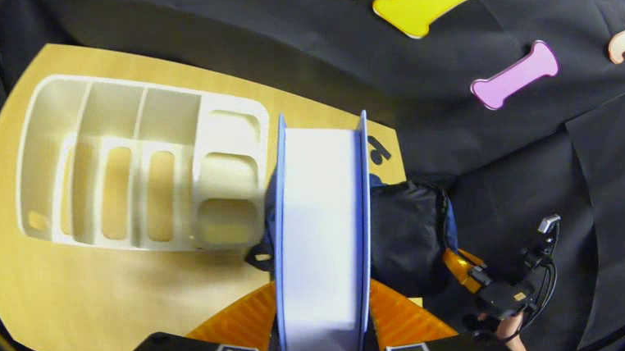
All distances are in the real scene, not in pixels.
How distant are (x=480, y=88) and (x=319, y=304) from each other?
72.6 centimetres

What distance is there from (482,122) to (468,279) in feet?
2.256

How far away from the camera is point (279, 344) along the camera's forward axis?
88 mm

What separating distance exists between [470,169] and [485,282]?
2.292 feet

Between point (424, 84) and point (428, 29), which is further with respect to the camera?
point (424, 84)

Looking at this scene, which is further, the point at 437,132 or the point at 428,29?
the point at 437,132

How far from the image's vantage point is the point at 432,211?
42.8cm

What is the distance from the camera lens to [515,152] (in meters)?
0.736

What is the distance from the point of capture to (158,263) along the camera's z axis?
0.365 m

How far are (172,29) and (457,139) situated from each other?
935 mm

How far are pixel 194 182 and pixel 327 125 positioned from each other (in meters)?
0.486

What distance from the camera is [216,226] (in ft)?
1.050

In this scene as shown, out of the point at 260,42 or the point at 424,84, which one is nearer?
the point at 260,42

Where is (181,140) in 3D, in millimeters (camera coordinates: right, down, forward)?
(-230, -68, 413)

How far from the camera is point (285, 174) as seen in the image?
0.396 feet

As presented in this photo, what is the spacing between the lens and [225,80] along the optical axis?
1.826ft

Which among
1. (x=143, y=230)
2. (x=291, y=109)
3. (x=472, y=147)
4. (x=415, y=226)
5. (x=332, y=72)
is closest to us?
(x=143, y=230)

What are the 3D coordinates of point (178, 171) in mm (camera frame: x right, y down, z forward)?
(-244, -7, 430)

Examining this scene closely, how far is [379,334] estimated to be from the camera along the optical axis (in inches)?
3.38

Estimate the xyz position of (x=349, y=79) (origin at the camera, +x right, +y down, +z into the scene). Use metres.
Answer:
(0.090, -0.268, 0.595)

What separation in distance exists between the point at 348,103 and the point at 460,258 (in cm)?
54.4

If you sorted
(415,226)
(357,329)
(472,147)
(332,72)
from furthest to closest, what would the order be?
(472,147), (332,72), (415,226), (357,329)

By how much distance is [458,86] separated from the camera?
1.939 ft
